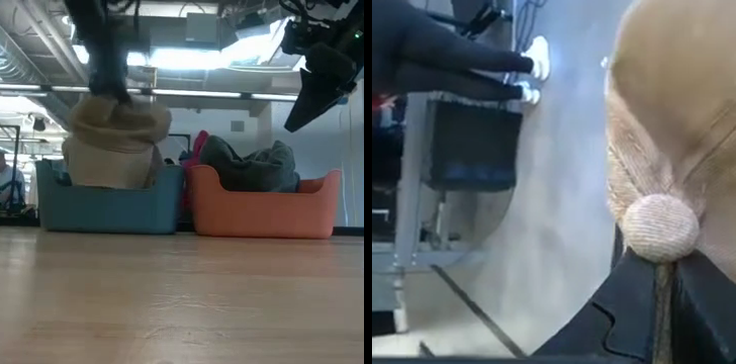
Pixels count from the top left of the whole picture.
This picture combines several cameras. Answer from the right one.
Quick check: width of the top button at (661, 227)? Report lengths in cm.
I'd estimate 1.6 cm.
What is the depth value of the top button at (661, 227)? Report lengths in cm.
About 9.6 cm from the camera.
